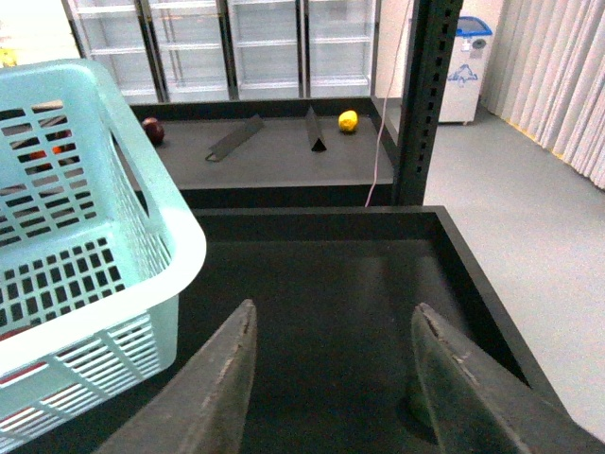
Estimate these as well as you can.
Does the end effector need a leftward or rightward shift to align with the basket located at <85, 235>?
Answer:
Left.
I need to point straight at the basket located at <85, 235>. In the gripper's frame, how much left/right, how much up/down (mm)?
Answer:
Left by 254 millimetres and down by 146 millimetres.
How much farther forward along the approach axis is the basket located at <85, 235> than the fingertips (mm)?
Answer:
286 millimetres.
